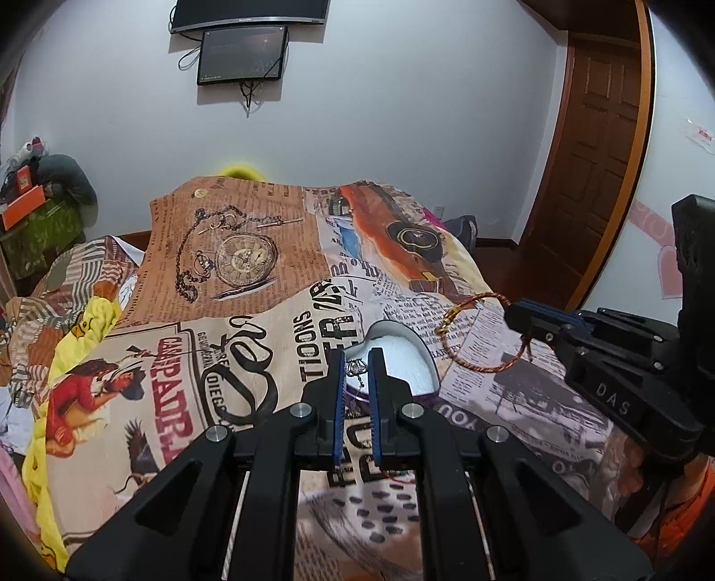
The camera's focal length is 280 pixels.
Of pixel (x=352, y=160) and pixel (x=210, y=248), the one farther from the camera is pixel (x=352, y=160).
As for pixel (x=160, y=94) and pixel (x=408, y=118), the farther away is pixel (x=408, y=118).
The actual distance between pixel (x=210, y=248) and pixel (x=352, y=160) is close to 109.8 centimeters.
Pixel (x=419, y=146) sits 140.8 centimeters from the camera.
Pixel (x=354, y=262) appears at a camera distance of 51.4 centimeters.
From pixel (x=302, y=298) to pixel (x=354, y=262) it is 13.8 centimeters.
In camera coordinates, pixel (x=302, y=298) has a depth of 42.1 centimeters.
